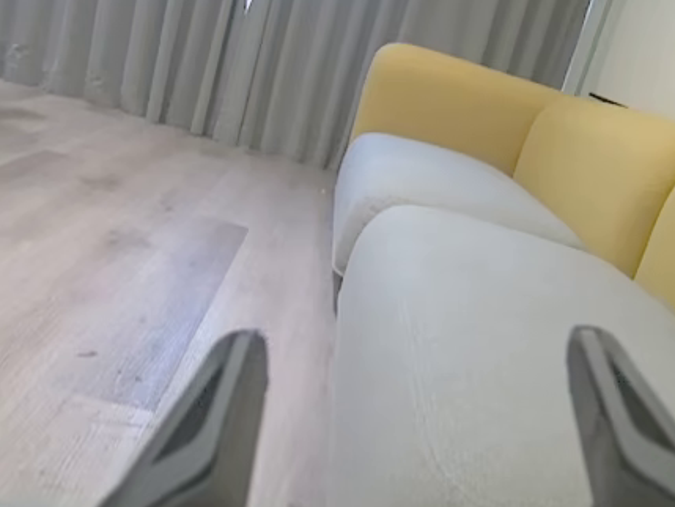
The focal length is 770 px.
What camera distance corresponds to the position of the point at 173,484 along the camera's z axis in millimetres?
80

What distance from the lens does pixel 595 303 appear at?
1.147 metres

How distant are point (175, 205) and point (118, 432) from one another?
1312 mm

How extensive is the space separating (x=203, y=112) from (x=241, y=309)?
210.1 centimetres

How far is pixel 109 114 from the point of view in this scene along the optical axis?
137.22 inches

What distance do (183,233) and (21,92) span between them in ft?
5.519

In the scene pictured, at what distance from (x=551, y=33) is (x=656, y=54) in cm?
101.9

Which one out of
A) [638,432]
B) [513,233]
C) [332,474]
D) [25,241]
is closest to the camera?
[638,432]

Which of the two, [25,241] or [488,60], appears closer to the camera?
[25,241]

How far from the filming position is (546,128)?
100.90 inches

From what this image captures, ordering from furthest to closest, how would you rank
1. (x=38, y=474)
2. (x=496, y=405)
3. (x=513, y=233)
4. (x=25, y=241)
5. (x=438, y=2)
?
(x=438, y=2), (x=25, y=241), (x=513, y=233), (x=38, y=474), (x=496, y=405)

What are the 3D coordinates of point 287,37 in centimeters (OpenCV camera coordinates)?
(-22.3, -98.0, 357.3)

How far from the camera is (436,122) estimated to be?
278.5 centimetres

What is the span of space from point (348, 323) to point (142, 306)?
0.585 meters

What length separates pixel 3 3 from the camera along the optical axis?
3.532 meters

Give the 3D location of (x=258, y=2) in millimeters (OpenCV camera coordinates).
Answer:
(-345, -1120, 3535)

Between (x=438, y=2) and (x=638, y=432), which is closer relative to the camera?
(x=638, y=432)

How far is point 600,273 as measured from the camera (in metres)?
1.409

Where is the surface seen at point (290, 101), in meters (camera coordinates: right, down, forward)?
(-0.213, -0.703, 3.643)

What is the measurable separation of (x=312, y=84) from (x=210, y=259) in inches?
71.54

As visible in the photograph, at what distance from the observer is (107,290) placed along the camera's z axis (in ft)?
5.372

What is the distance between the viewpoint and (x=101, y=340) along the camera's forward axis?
4.655ft

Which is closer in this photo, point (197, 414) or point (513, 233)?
point (197, 414)
